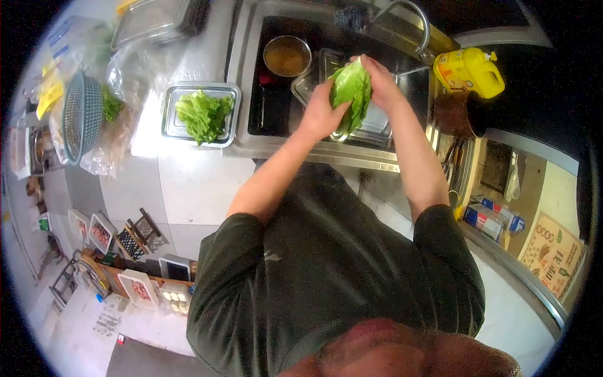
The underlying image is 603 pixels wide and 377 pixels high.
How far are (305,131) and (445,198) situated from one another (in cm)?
31.5

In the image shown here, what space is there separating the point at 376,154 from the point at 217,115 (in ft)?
1.748

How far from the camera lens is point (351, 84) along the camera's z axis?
333mm

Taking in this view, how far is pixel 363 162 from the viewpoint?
605 millimetres

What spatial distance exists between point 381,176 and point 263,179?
1.106 m

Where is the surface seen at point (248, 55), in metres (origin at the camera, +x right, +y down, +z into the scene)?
(-0.135, -0.409, 0.447)

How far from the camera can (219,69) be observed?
452mm

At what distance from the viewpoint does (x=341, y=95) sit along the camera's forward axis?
348mm

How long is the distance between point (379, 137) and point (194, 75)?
745 millimetres

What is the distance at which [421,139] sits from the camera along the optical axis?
313 mm

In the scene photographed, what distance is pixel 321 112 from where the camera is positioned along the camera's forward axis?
35.2cm

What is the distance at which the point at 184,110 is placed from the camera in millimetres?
456

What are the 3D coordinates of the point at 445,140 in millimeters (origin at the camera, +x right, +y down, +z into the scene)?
(642, -234, 614)

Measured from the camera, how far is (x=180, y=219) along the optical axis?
1383 millimetres

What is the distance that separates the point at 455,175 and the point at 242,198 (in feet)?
2.966

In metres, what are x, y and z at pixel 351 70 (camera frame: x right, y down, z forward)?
(0.118, -0.259, 0.326)

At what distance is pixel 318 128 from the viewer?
36.3 cm
